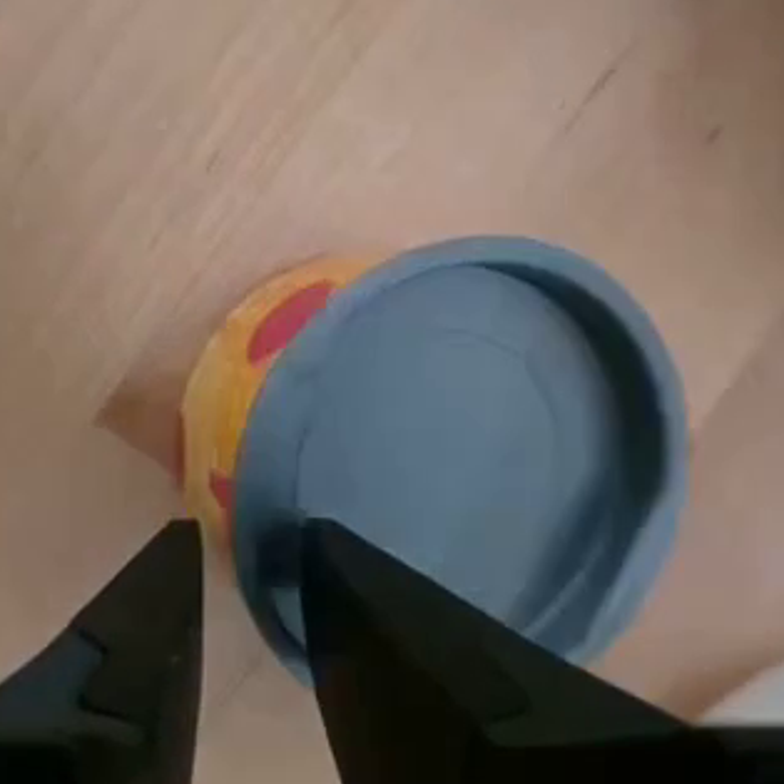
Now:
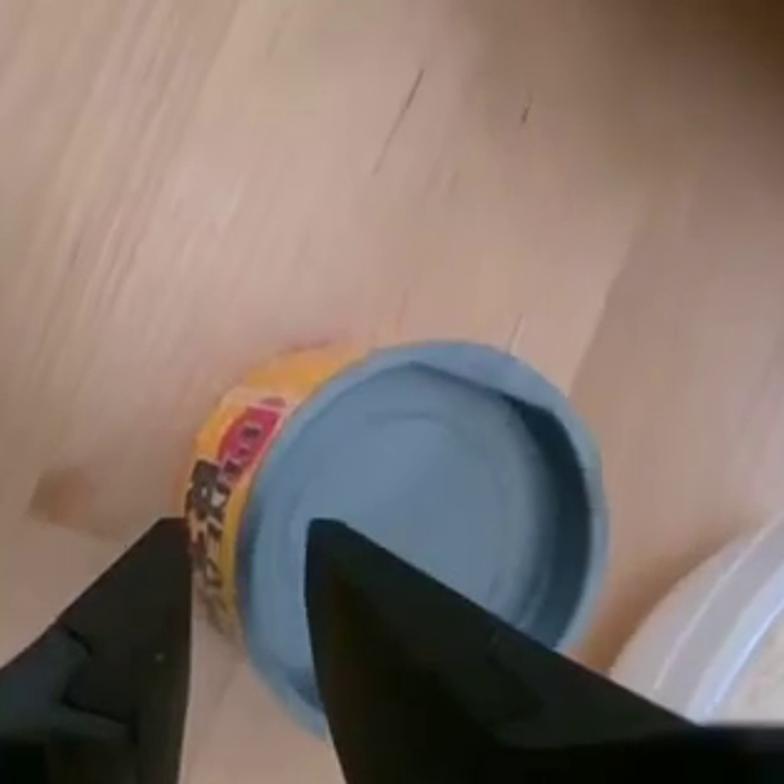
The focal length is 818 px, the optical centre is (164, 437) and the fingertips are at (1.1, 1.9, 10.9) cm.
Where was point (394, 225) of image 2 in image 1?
[552, 214]
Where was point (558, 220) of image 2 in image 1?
[722, 256]
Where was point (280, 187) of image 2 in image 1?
[443, 143]
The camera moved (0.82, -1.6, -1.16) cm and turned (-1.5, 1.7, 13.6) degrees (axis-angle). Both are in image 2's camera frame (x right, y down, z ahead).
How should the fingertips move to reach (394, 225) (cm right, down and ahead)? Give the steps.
Same point in image 1: (552, 214)
Lens distortion: small
Without the rotation = (552, 214) rotated by (1.5, -1.7, -13.6) degrees = (461, 112)
Disparity in y = 112 - 225 = -113 px
Pixels from centre = 112 - 437 = -325 px
Depth = (focal length * move down - pixels from centre * move ahead) / disparity = (818 * (-1.6) - (-325) * (-1.16)) / (-113) = (-1308.8 - 377) / (-113) = -1685.8 / (-113) = 14.9 cm
Right of the camera = (x - centre x) * depth / focal length = (394 - 164) * 14.9 / 818 = 4.2 cm
Down from the camera = (y - centre y) * depth / focal length = (225 - 437) * 14.9 / 818 = -3.9 cm
Offset = (right, down, depth) - fingertips = (4.2, -3.9, 14.9) - (1.1, 1.9, 10.9) = (3.1, -5.8, 4.0) cm
Between the fingers? no
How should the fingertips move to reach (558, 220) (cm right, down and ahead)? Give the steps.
Same point in image 1: (722, 256)
Lens distortion: small
Without the rotation = (722, 256) rotated by (1.5, -1.7, -13.6) degrees = (632, 115)
Disparity in y = 115 - 220 = -105 px
Pixels from centre = 115 - 437 = -322 px
Depth = (focal length * move down - pixels from centre * move ahead) / disparity = (818 * (-1.6) - (-322) * (-1.16)) / (-105) = (-1308.8 - 373.52) / (-105) = -1682.32 / (-105) = 16.0 cm
Right of the camera = (x - centre x) * depth / focal length = (558 - 164) * 16.0 / 818 = 7.7 cm
Down from the camera = (y - centre y) * depth / focal length = (220 - 437) * 16.0 / 818 = -4.2 cm
Offset = (right, down, depth) - fingertips = (7.7, -4.2, 16.0) - (1.1, 1.9, 10.9) = (6.6, -6.1, 5.1) cm
Between the fingers? no
